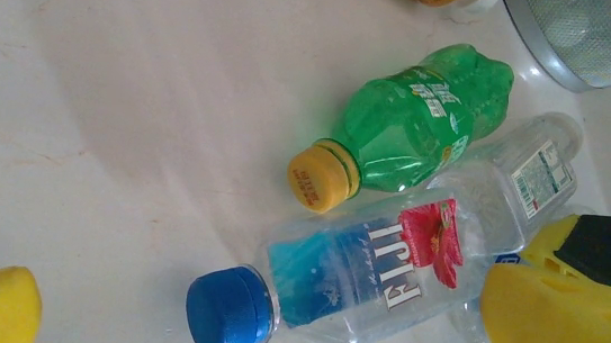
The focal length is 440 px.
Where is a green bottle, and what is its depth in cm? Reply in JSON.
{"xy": [420, 119], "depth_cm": 21.7}
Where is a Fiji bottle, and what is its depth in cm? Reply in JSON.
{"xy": [364, 277], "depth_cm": 17.5}
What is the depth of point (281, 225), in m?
0.225
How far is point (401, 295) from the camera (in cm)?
18.3
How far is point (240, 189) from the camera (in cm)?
21.8
